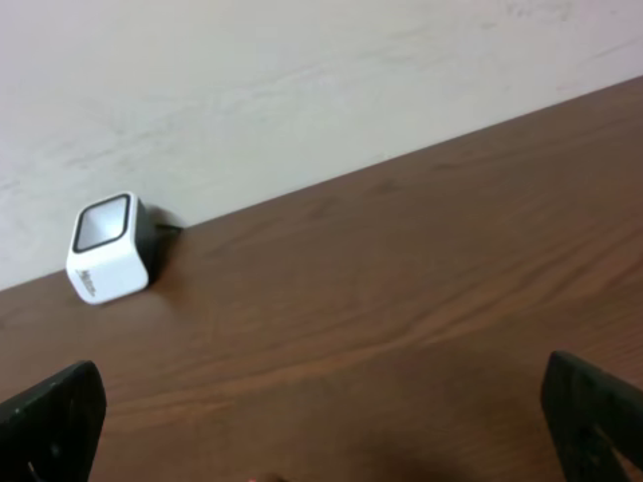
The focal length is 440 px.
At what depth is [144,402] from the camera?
351 millimetres

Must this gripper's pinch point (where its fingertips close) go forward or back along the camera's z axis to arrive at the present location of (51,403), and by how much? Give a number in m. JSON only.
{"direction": "back", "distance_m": 0.019}

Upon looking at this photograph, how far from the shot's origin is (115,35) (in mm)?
485

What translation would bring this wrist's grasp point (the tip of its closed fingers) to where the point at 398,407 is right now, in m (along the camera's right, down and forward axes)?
(0.050, 0.071, 0.179)

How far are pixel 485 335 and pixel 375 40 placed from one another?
1.206ft

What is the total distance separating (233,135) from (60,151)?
0.725ft

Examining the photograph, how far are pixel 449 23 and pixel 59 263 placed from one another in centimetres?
61.3

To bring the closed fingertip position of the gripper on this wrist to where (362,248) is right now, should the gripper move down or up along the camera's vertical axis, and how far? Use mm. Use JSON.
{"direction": "up", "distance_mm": 27}

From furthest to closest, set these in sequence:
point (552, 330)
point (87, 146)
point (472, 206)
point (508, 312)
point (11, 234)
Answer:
point (11, 234) > point (87, 146) > point (472, 206) > point (508, 312) > point (552, 330)

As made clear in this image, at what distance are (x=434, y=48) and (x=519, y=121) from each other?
146 mm

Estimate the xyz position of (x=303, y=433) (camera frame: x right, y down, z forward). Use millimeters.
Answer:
(-12, 124, 280)

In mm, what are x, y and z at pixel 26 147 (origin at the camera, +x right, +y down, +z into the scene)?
(-373, -118, 539)

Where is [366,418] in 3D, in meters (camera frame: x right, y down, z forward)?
(0.028, 0.112, 0.275)

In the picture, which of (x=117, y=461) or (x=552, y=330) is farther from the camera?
(x=117, y=461)

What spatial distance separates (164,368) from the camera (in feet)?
1.240

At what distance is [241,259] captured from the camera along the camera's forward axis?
49.1cm

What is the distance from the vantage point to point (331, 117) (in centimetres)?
54.7

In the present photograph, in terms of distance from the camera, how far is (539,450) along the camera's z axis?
22.6 centimetres

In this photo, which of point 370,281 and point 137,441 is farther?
point 370,281

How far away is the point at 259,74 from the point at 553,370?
496mm

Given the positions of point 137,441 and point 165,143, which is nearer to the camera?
point 137,441

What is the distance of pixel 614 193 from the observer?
0.379 metres

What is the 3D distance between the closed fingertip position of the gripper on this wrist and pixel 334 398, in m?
0.214

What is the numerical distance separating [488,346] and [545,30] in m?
0.422

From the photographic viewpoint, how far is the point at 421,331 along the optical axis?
0.320 meters

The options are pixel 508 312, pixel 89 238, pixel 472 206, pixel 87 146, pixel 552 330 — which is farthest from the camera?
pixel 87 146

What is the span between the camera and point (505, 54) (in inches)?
20.67
